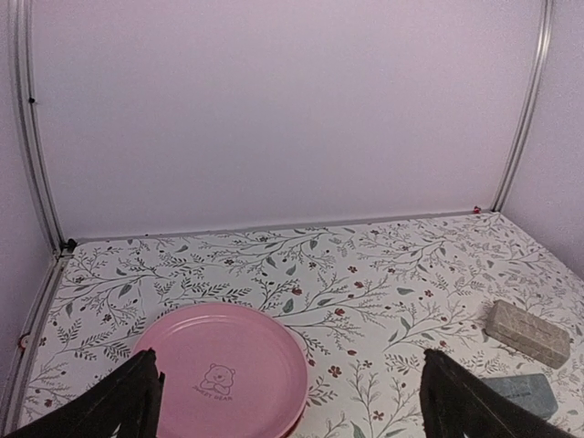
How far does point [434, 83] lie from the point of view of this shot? ~23.3 inches
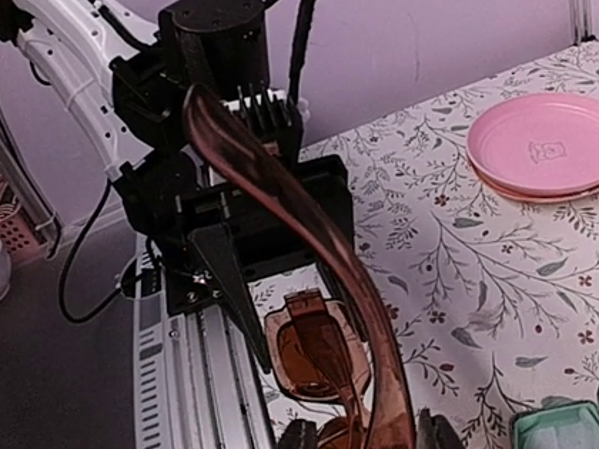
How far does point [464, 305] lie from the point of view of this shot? ~16.3 inches
